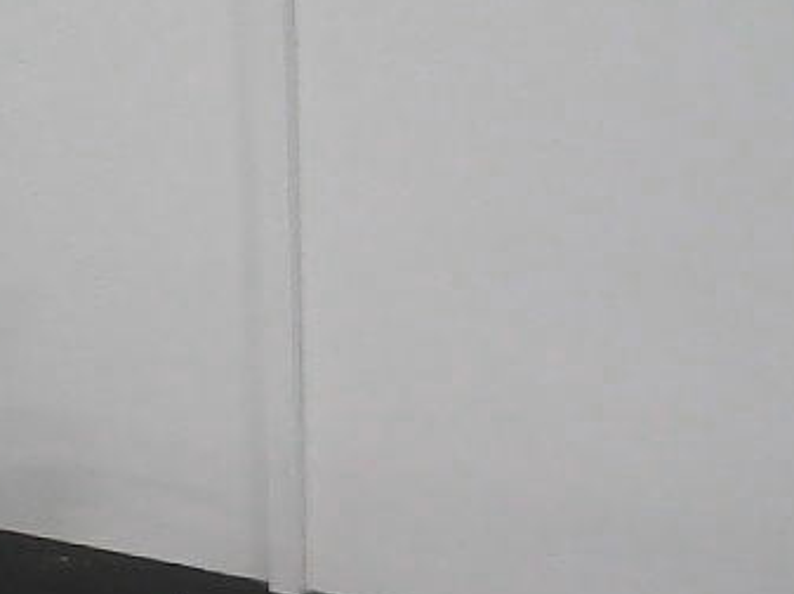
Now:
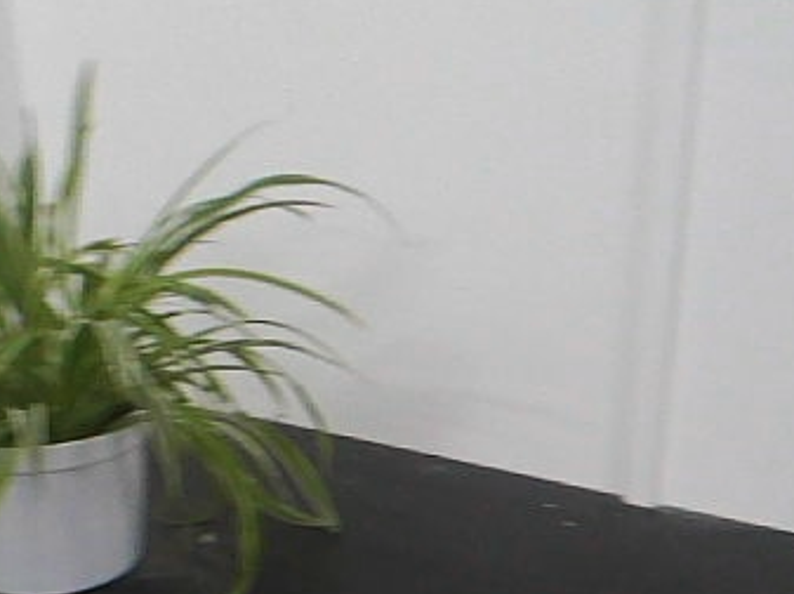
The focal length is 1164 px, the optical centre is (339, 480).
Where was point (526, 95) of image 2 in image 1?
[94, 114]
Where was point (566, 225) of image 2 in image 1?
[160, 269]
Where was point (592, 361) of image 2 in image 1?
[210, 428]
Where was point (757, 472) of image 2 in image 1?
[400, 549]
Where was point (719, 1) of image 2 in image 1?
out of view
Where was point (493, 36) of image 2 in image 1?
[46, 43]
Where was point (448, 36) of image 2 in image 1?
out of view
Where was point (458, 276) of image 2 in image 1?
[50, 332]
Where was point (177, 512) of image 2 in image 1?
out of view
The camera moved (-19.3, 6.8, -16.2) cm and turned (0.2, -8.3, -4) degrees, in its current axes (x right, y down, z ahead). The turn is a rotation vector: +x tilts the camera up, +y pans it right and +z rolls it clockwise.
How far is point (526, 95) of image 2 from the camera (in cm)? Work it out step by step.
In image 1: (94, 114)
Lens distortion: small
Without the rotation = (94, 114) rotated by (-0.2, 8.3, 4) degrees = (291, 115)
Shift in x = 291 − 526 = -235 px
Pixels from centre = 291 − 339 = -48 px
Depth = (focal length × move right − pixels from centre × move ahead) / shift = (1164 × (-19.3) − (-48) × (-16.2)) / (-235) = (-22465.2 − 777.6) / (-235) = -23242.8 / (-235) = 98.9 cm
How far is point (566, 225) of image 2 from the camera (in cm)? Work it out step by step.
In image 1: (160, 269)
Lens distortion: small
Without the rotation = (160, 269) rotated by (-0.2, 8.3, 4) degrees = (345, 269)
Shift in x = 345 − 566 = -221 px
Pixels from centre = 345 − 339 = 6 px
Depth = (focal length × move right − pixels from centre × move ahead) / shift = (1164 × (-19.3) − 6 × (-16.2)) / (-221) = (-22465.2 − (-97.2)) / (-221) = -22368 / (-221) = 101.2 cm
